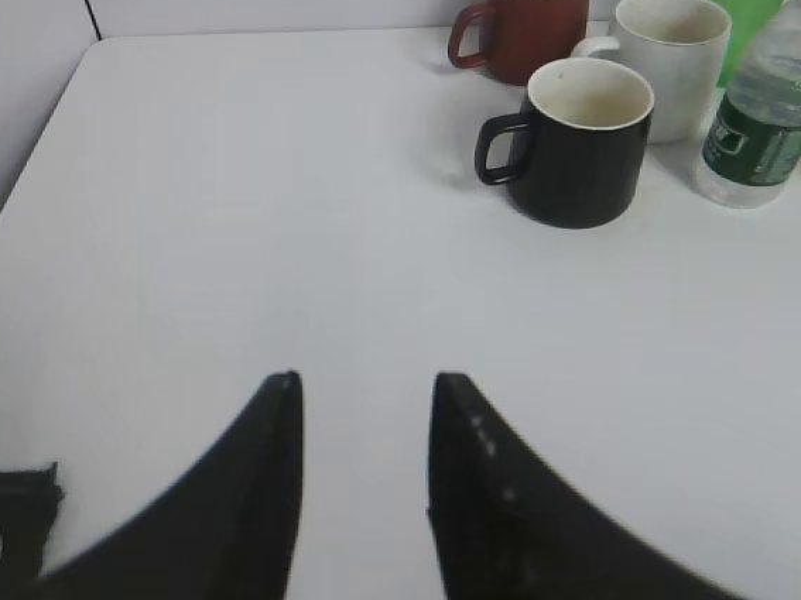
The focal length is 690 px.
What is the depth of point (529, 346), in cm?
41.3
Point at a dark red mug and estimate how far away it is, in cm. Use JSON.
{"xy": [526, 13], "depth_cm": 56.4}
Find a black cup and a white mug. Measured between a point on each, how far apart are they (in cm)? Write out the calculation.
Black cup: at (582, 143), depth ≈ 43.7 cm
White mug: at (667, 44), depth ≈ 49.7 cm
Gap across the image ≈ 11.1 cm
Depth gap = 49.7 − 43.7 = 6.0 cm
Straight-line distance = √(gap across the image² + depth gap²) = √(11.1² + 6.0²) = 12.6 cm
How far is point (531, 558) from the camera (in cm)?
6.8
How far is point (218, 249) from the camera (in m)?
0.484
